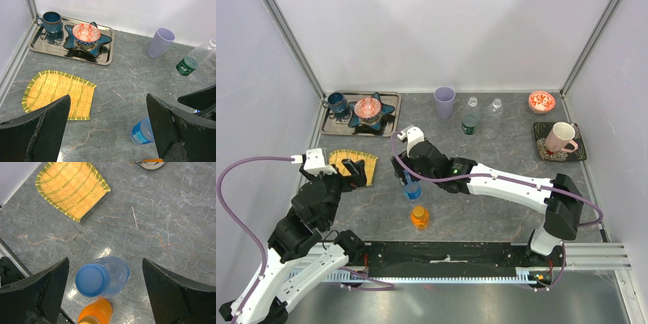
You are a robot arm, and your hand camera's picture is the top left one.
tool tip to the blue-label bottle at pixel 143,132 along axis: 3 centimeters
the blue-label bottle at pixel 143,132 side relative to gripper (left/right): Right
